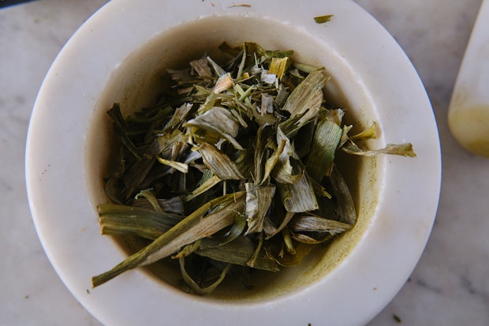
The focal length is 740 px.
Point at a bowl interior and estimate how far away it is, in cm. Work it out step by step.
Pixel: (194, 45)
Edges: (132, 52), (367, 227)
Apparent size = √((367 - 132)² + (227 - 52)²) = 293 px
Actual size ≈ 9.2 cm
Depth = focal length · actual size / apparent size = 740 · 9.2 / 293 = 23.2 cm
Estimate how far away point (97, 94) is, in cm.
22.1
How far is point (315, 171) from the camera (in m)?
0.227
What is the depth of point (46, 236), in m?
0.214
